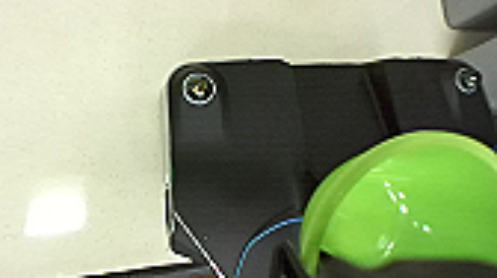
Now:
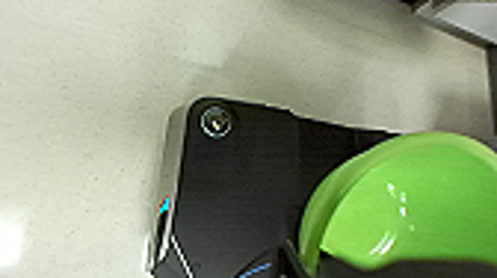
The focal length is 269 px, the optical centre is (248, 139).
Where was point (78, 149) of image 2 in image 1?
[87, 144]
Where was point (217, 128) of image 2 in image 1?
[200, 94]
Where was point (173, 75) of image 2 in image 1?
[161, 50]
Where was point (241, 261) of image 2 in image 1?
[250, 225]
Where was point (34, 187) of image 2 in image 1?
[57, 187]
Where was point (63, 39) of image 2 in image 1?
[46, 39]
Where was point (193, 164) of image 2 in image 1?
[183, 136]
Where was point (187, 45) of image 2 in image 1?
[169, 15]
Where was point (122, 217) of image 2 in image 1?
[144, 200]
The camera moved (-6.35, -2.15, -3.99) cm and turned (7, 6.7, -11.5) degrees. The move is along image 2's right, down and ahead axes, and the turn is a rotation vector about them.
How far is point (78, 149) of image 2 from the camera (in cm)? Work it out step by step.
In image 1: (87, 144)
Lens distortion: small
Corrected for the turn = (87, 144) rotated by (-7, -6.7, 11.5) degrees = (40, 140)
Disparity in x = 40 - 78 = -38 px
Pixels from centre = 40 - 248 = -208 px
Depth = (focal length · move right - pixels from centre · move ahead) / disparity = (269 · (-6.35) - (-208) · (-3.99)) / (-38) = (-1708.15 - 829.92) / (-38) = -2538.07 / (-38) = 66.8 cm
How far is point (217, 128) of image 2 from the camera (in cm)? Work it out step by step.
In image 1: (200, 94)
Lens distortion: small
Corrected for the turn = (200, 94) rotated by (-7, -6.7, 11.5) degrees = (175, 114)
Disparity in x = 175 - 217 = -42 px
Pixels from centre = 175 - 248 = -73 px
Depth = (focal length · move right - pixels from centre · move ahead) / disparity = (269 · (-6.35) - (-73) · (-3.99)) / (-42) = (-1708.15 - 291.27) / (-42) = -1999.42 / (-42) = 47.6 cm
